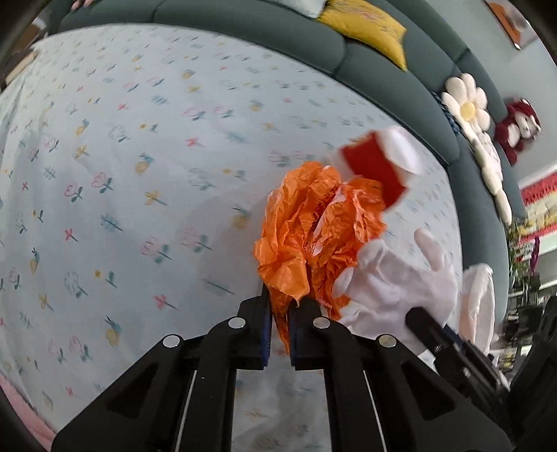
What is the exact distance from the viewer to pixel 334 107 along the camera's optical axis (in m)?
0.27

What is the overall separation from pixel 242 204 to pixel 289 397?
16.8 cm

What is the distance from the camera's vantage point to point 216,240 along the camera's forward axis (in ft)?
0.51

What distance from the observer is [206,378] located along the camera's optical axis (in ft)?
0.16

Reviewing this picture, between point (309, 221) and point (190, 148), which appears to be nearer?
point (309, 221)

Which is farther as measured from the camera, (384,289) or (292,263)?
(384,289)

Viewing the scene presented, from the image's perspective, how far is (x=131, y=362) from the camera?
0.334 feet

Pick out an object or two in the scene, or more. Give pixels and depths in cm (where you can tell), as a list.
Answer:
- flower cushion (468, 104)
- crumpled orange plastic bag (313, 226): 12.6 cm
- pale flowered sheet (139, 156): 14.7 cm

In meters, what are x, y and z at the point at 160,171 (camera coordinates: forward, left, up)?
(0.153, 0.097, 0.045)

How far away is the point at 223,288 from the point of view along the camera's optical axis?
14.7 cm

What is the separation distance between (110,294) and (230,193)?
0.13m

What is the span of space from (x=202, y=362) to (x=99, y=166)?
0.579 feet

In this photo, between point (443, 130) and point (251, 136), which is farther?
point (443, 130)

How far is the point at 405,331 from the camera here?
0.12 m

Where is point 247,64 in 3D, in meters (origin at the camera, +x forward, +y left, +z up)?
(0.233, 0.044, 0.223)

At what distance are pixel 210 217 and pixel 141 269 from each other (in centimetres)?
6.7

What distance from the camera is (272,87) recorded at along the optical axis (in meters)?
0.23

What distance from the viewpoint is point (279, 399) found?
0.13 m
